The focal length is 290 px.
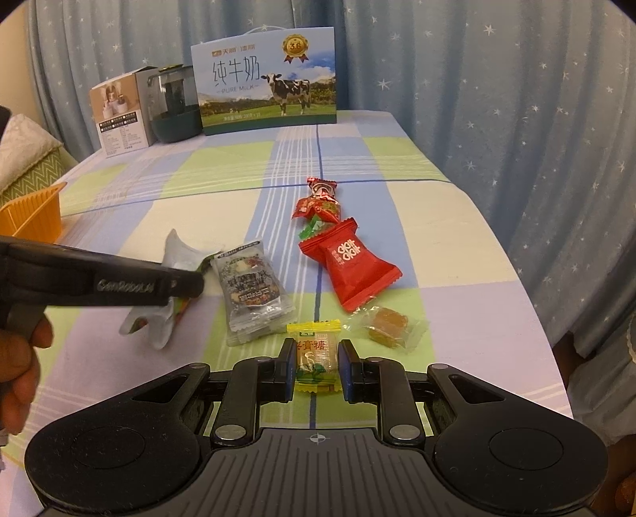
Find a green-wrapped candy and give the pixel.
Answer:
(314,229)

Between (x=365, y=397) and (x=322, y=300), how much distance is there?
0.415ft

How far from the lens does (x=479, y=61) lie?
1.585ft

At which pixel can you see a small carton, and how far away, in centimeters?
[119,115], 48.0 centimeters

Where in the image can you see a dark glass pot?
(175, 111)

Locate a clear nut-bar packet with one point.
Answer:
(251, 290)

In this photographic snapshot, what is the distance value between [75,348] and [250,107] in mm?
512

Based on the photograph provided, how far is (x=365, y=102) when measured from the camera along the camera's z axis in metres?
0.649

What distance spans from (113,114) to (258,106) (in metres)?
0.343

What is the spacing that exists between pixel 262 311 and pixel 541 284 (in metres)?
1.052

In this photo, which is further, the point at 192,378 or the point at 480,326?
the point at 480,326

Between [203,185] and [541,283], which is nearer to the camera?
[203,185]

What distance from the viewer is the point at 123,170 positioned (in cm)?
45.4

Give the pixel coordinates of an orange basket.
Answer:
(32, 215)

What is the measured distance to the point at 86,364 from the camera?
0.568 ft

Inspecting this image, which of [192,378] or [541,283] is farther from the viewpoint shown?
[541,283]

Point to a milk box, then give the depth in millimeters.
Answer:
[266,80], 470 millimeters

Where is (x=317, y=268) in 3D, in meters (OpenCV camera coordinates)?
(0.000, -0.005, 0.240)

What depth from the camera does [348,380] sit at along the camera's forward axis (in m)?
0.094

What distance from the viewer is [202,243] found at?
273 millimetres

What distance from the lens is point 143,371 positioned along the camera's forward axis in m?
0.173

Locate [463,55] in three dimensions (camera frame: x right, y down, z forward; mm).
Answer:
(344, -516, 495)

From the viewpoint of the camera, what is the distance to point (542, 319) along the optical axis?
86.9 centimetres
